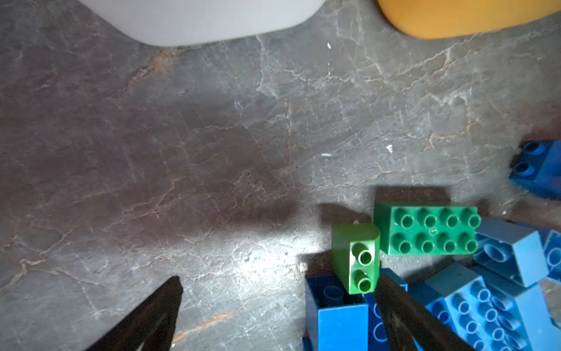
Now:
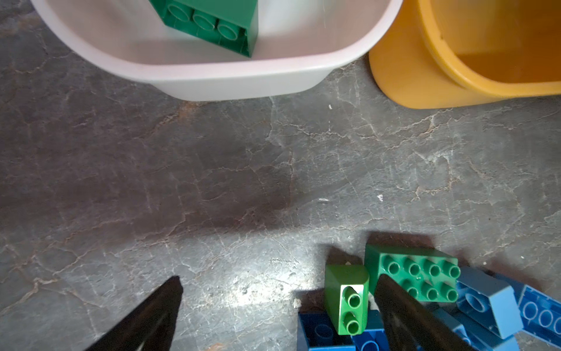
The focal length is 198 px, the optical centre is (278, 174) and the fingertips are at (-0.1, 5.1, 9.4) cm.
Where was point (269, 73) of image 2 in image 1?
out of view
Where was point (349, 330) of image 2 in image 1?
[360, 289]
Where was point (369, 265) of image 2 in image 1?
[379, 221]
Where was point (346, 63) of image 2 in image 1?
out of view
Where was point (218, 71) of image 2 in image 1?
out of view
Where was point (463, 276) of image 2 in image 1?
[483, 226]
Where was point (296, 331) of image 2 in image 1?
[304, 294]
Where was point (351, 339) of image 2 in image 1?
[362, 297]
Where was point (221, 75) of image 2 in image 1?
out of view
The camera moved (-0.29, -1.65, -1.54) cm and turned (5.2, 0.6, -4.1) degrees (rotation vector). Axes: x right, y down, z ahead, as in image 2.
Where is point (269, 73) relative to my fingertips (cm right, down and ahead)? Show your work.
Same point in image 1: out of view, so can't triangulate
Depth by eye: about 8.6 cm
Right of the camera: about -0.4 cm
Down from the camera: about -4.1 cm
Offset = (right, down, depth) - fingertips = (-0.4, -4.1, 8.6) - (-0.1, 5.1, 9.4) = (-0.3, -9.2, -0.8) cm
If I closed now, would that point be between the fingertips? no
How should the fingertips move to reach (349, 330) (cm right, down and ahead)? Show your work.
Same point in image 1: (360, 289)
Lens distortion: small, but non-square pixels can throw off triangulation
Depth by eye: about 12.8 cm
Right of the camera: about 4.6 cm
Down from the camera: about 9.5 cm
Offset = (right, down, depth) - fingertips = (4.6, 9.5, 12.8) - (-0.1, 5.1, 9.4) = (4.7, 4.4, 3.4) cm
If I closed now, would that point be between the fingertips? no
